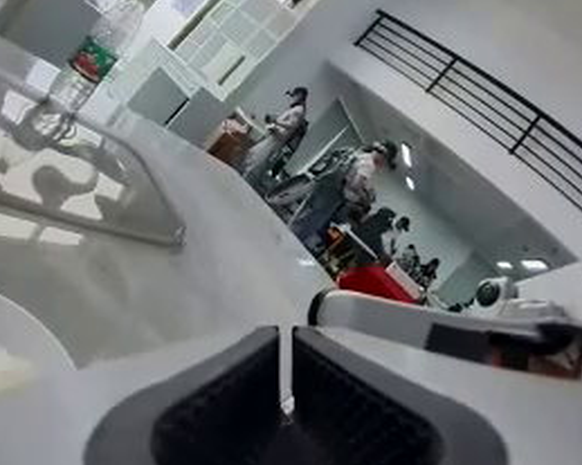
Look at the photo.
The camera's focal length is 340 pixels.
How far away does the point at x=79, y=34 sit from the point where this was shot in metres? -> It's roughly 1.40 meters from the lens.
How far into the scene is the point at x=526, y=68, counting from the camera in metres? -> Around 4.02 meters.
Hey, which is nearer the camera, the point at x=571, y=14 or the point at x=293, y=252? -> Closer: the point at x=293, y=252
